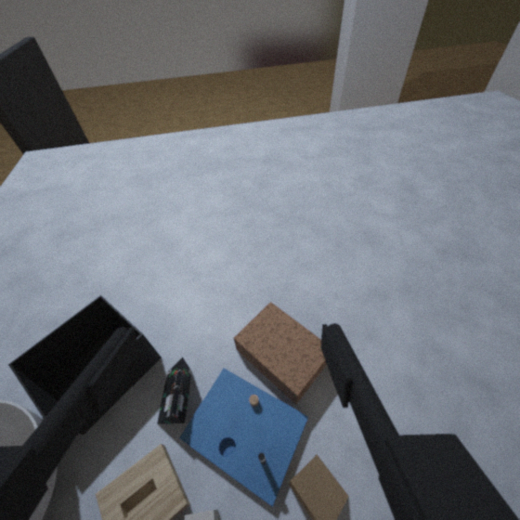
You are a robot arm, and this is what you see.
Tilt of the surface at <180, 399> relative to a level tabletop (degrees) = 89
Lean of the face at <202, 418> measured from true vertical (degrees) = 90
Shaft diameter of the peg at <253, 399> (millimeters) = 11
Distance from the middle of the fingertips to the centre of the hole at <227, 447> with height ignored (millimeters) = 37
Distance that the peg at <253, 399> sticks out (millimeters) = 12
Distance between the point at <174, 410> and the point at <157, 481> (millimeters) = 69
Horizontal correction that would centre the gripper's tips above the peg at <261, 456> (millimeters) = 16
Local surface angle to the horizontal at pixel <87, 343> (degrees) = 89
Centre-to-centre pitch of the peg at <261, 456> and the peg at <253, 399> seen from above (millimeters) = 60
